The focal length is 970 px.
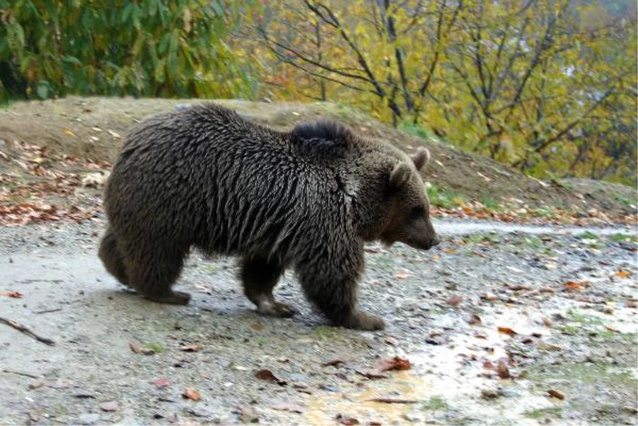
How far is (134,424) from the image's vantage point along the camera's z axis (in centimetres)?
518

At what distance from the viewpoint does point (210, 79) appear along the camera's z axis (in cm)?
1938

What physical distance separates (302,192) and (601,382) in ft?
8.81

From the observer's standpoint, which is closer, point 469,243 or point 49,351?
point 49,351

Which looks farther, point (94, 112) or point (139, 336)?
point (94, 112)

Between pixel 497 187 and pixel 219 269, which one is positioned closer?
pixel 219 269

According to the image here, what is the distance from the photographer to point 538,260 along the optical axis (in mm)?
12242

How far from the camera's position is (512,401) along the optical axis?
623cm

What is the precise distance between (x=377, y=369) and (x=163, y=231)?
1.99 metres

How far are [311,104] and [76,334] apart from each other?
13.0 m

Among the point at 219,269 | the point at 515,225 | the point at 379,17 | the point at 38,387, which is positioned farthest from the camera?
the point at 379,17

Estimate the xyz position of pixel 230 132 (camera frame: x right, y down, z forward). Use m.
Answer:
(-0.71, -0.65, 7.80)

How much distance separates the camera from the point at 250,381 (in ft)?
20.2

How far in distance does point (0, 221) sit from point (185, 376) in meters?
5.85

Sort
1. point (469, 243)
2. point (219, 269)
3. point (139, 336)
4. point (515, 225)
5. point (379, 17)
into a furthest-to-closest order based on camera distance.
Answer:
1. point (379, 17)
2. point (515, 225)
3. point (469, 243)
4. point (219, 269)
5. point (139, 336)

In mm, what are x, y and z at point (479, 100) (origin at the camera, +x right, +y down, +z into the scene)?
(4075, -2849, 24500)

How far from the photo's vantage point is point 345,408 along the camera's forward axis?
19.2ft

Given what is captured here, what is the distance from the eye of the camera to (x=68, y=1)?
17.4 meters

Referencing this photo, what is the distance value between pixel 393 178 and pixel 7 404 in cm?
377

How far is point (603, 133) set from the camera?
29062 mm

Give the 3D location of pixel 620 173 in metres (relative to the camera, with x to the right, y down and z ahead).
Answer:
(9.83, -1.28, 31.56)

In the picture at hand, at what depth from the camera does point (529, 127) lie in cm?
2495

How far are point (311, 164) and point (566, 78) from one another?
60.5ft
